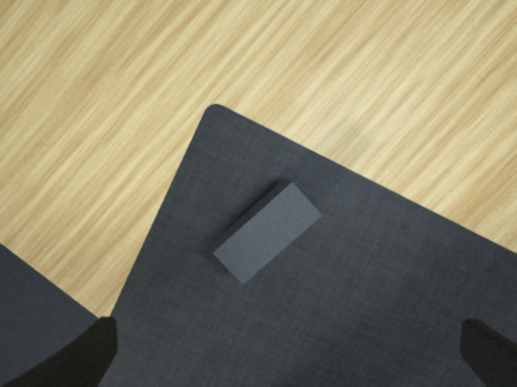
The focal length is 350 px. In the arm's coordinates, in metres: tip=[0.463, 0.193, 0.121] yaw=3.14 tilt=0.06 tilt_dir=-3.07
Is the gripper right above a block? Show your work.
Block: pixel (265, 230)
Spot straight below the gripper: (258, 220)
Gap right in the image ~ 0.005 m
Gap up in the image ~ -0.008 m
Image right, in the arm's axes = (cos(yaw), sin(yaw)) = (cos(3.14), sin(3.14)) = (-1.000, 0.002)
Image up, in the arm's axes = (-sin(yaw), cos(yaw)) = (-0.002, -1.000)
Move = gap right * image right + gap up * image up = 0.005 * (-1.000, 0.002) + (-0.008) * (-0.002, -1.000) = (-0.005, 0.008) m
Target = tip + move = (0.463, 0.193) + (-0.005, 0.008) = (0.458, 0.201) m
Distance to move = sqrt((-0.005)**2 + 0.008**2) = 0.009 m
Lined up (within 0.02 m)? 0.009 < 0.02, so yes
